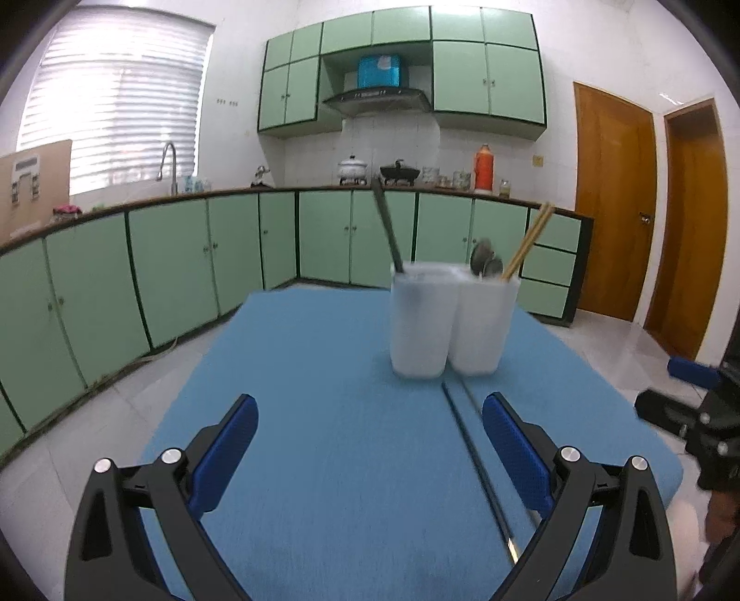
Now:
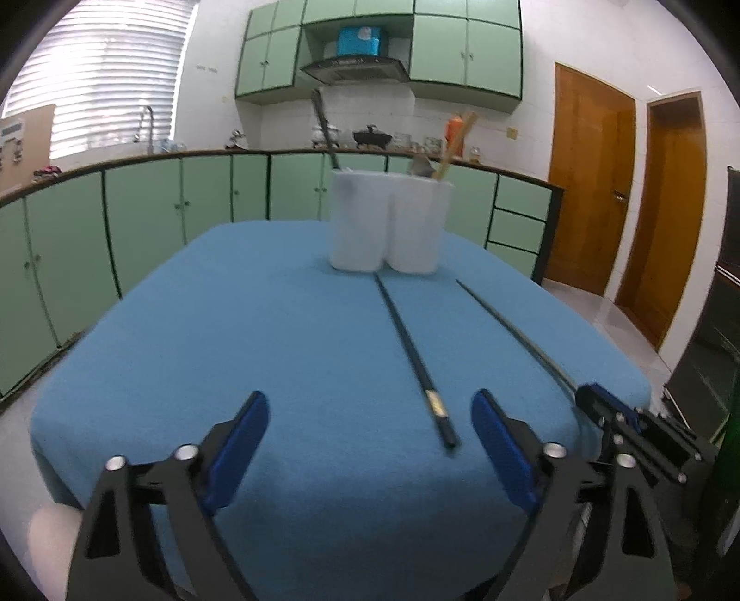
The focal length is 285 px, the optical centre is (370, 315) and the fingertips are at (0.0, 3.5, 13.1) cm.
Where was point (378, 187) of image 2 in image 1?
[445, 293]
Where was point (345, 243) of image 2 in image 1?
[410, 353]
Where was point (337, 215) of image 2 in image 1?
[401, 320]
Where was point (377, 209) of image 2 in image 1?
[443, 314]
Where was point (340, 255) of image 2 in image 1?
[403, 362]
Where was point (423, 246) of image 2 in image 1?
[490, 346]
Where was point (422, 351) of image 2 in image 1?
[499, 491]
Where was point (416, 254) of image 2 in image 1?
[482, 354]
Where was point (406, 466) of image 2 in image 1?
out of view
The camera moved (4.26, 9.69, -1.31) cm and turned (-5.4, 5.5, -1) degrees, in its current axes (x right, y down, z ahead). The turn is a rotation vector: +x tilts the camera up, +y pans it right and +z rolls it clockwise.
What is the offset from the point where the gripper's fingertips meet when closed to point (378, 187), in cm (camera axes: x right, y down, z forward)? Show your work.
In image 1: (445, 293)
Lens distortion: too large to triangulate
Depth ≈ 30.2 cm
Right of the camera ≈ 0.9 cm
Down from the camera ≈ -14.6 cm
From the fingertips = (right, down, depth) - fingertips = (0.9, -14.6, 30.2) - (0.0, 3.5, 13.1) = (0.9, -18.1, 17.1) cm
Between the fingers? no
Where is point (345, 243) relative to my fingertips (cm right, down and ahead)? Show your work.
In image 1: (410, 353)
Lens distortion: small
With the camera's turn undone = (410, 353) rotated by (5.4, -5.5, 1) degrees = (382, 326)
Disparity in y = 326 - 243 = 83 px
Pixels from centre = 326 - 315 = 11 px
Depth = (focal length × move down - pixels from centre × move ahead) / disparity = (285 × 9.69 - 11 × (-1.31)) / 83 = (2761.65 - (-14.41)) / 83 = 2776.06 / 83 = 33.4 cm
Right of the camera ≈ -3.0 cm
Down from the camera ≈ -8.6 cm
From the fingertips = (right, down, depth) - fingertips = (-3.0, -8.6, 33.4) - (0.0, 3.5, 13.1) = (-3.0, -12.1, 20.3) cm
Between the fingers? no
